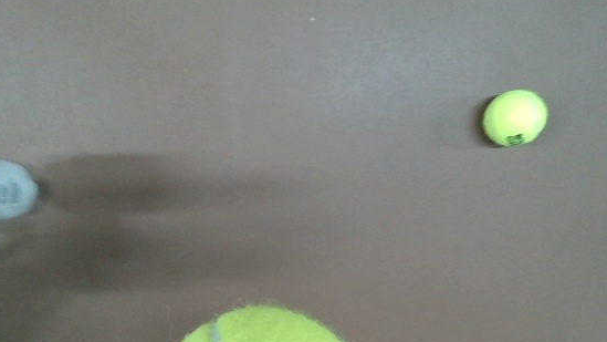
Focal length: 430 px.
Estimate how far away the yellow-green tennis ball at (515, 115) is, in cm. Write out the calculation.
Actual span ≈ 6.5 cm
Edges: (515, 90), (515, 145)
Span in pixels = 145 - 90 = 55 px
Depth = focal length * actual span / span in pixels = 430 * 6.5 / 55 = 50.8 cm
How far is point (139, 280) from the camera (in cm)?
62.5
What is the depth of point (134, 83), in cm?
55.5
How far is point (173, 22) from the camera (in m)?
0.534
